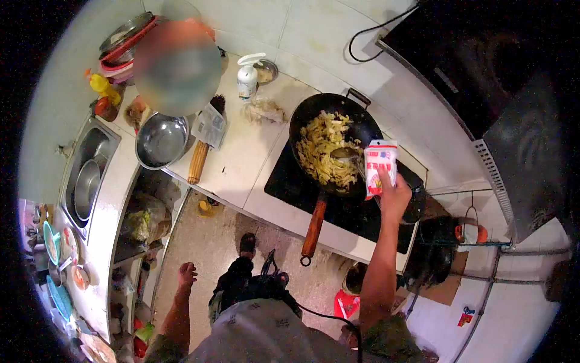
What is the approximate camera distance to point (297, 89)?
2.344 feet

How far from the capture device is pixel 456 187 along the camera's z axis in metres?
0.96

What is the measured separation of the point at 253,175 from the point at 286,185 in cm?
12.5

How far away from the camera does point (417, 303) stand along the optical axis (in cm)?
155.5

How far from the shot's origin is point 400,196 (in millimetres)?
364

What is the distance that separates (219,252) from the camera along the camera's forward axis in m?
1.31

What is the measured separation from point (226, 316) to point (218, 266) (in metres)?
1.08

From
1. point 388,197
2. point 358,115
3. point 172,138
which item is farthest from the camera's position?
point 358,115

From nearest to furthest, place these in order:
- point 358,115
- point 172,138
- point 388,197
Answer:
1. point 388,197
2. point 172,138
3. point 358,115

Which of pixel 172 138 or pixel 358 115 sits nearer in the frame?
pixel 172 138

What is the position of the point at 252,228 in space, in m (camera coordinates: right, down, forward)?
(-0.372, 0.302, 1.349)

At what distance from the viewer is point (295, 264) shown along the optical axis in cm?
143.2

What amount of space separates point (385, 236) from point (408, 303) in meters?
1.86

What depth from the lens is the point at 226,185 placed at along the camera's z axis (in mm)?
601

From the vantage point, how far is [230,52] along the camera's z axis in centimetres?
63.7

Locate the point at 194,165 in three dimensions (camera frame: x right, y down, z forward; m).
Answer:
(-0.356, -0.074, 0.538)

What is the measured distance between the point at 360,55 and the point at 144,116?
0.81 meters

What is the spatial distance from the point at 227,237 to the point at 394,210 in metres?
1.30

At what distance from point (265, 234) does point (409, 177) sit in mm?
1085

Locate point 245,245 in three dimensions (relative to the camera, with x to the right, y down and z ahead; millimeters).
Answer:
(-433, 447, 1350)

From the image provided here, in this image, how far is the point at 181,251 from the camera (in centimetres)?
119.3
